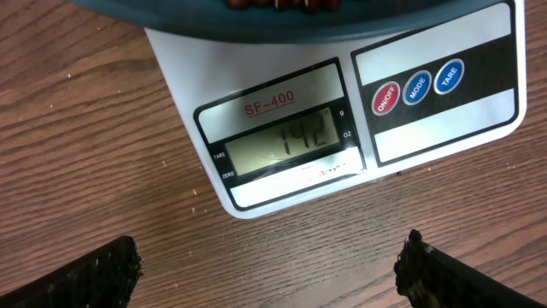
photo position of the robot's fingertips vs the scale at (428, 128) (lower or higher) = lower
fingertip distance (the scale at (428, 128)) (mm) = 94
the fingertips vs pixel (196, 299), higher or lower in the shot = higher
